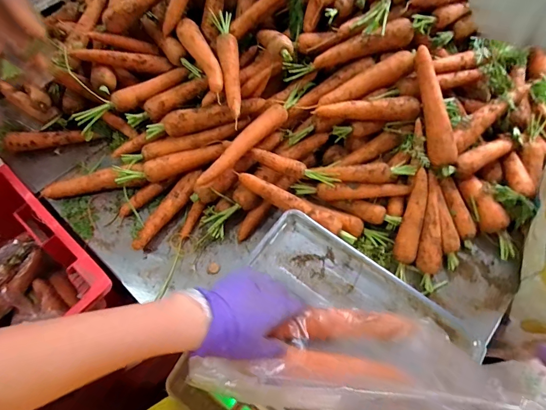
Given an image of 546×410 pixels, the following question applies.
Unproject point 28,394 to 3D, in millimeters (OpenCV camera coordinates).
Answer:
(-200, 154, 286)

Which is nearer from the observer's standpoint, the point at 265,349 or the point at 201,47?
the point at 265,349

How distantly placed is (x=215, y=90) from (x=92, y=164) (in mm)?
304

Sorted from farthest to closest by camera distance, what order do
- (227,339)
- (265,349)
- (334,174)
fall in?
(334,174) → (265,349) → (227,339)

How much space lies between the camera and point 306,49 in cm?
66.7

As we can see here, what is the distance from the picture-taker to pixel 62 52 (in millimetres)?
669

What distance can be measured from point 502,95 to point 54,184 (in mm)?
862

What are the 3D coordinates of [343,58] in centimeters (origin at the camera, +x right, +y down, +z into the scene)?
(13.2, -27.2, 65.3)

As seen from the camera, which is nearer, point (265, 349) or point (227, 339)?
point (227, 339)

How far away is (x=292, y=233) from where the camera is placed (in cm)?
55.1

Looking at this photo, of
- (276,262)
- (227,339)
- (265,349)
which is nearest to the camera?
(227,339)

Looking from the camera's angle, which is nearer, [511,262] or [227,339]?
[227,339]

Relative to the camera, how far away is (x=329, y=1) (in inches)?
25.82

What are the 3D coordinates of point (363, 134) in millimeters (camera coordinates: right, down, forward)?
(171, -134, 663)

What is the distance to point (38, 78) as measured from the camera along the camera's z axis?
59.7cm

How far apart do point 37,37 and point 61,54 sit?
13.5 centimetres

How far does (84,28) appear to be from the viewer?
753mm

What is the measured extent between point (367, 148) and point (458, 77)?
0.217m

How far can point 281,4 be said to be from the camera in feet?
2.333

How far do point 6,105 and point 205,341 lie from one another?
75.7cm

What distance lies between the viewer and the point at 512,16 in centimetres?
39.6

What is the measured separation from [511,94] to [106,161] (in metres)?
0.806

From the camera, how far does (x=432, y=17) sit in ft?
2.141
